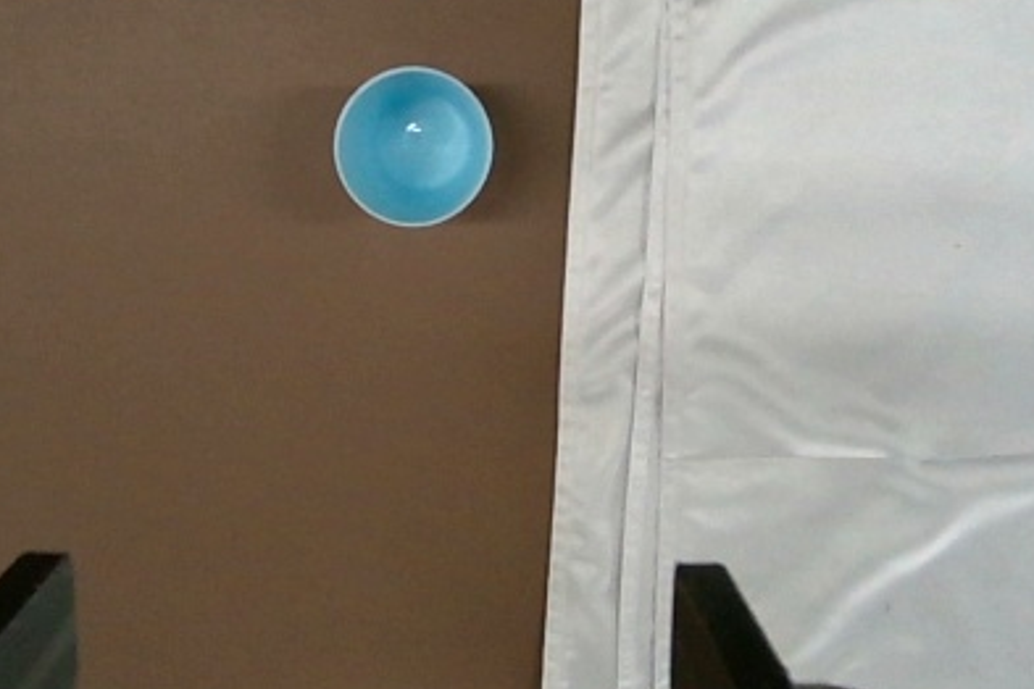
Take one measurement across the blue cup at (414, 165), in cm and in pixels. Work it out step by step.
Physical size: about 8.2 cm
Edges: (414, 67), (414, 224)
Apparent size = 224 - 67 = 157 px
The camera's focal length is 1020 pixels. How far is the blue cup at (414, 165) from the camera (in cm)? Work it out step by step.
Depth = focal length * physical size / apparent size = 1020 * 8.2 / 157 = 53.3 cm
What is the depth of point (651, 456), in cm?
58.0
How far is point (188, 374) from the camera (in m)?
0.591
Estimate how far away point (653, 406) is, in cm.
57.7
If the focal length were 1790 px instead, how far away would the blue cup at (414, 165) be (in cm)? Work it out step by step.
Depth = focal length * physical size / apparent size = 1790 * 8.2 / 157 = 93.5 cm
